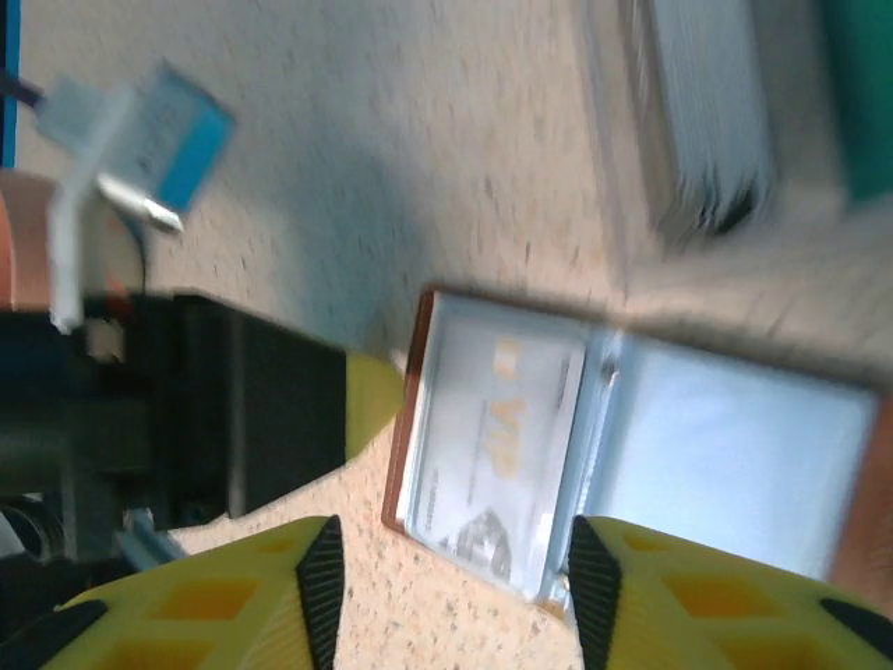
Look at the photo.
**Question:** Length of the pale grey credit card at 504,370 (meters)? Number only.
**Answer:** 0.095

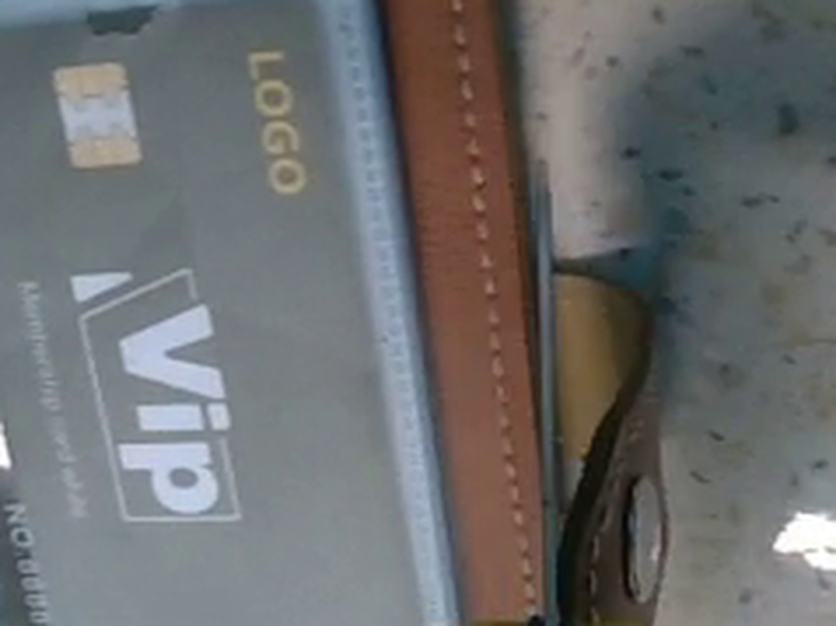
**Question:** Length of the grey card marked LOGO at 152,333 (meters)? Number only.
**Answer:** 0.028

